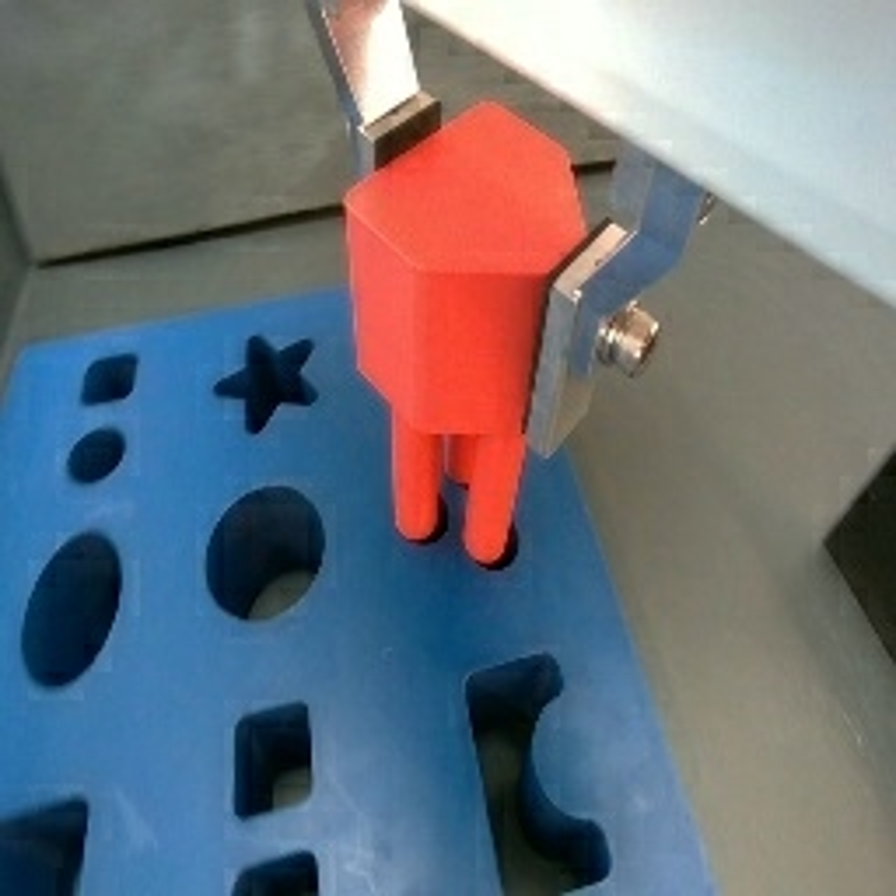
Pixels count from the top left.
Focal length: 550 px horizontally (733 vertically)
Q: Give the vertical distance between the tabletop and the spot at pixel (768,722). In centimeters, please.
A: 0.0
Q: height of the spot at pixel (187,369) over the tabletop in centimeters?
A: 4.9
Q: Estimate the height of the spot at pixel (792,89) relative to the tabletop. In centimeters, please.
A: 19.1
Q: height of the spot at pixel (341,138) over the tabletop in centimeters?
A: 3.2
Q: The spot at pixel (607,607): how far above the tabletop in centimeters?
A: 4.9
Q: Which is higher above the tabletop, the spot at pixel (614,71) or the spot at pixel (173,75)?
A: spot at pixel (614,71)
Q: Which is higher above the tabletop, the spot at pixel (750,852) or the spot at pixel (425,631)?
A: spot at pixel (425,631)
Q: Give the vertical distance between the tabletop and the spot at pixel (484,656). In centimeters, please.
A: 4.9
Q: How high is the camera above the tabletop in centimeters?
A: 21.9
